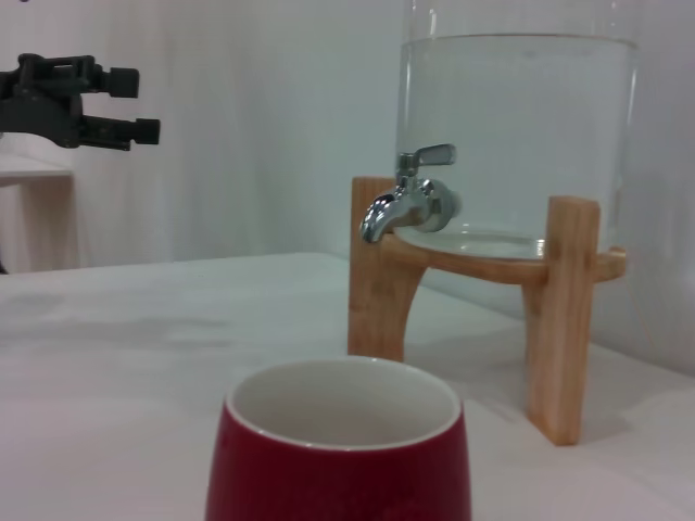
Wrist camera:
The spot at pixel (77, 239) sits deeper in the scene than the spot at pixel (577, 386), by 191.6 centimetres.
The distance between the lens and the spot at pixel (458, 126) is 40.5 centimetres.
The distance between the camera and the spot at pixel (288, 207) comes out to 105.4 centimetres.
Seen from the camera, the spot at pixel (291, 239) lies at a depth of 105.6 centimetres.
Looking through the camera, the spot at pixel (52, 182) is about 255.1 centimetres away.
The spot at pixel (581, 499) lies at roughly 33.9 centimetres from the camera.
